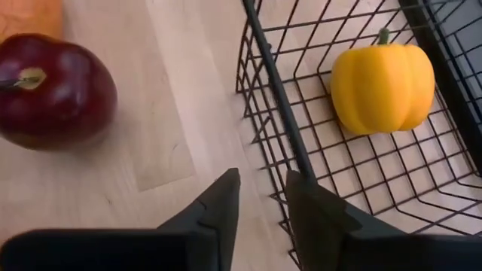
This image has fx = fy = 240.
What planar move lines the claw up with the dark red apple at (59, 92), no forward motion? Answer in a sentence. Slide 110 mm to the left and 32 mm up.
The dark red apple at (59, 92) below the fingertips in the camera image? No.
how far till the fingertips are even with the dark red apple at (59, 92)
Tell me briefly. Estimated 34 mm.
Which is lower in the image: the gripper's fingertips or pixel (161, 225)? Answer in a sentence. Pixel (161, 225) is lower in the image.
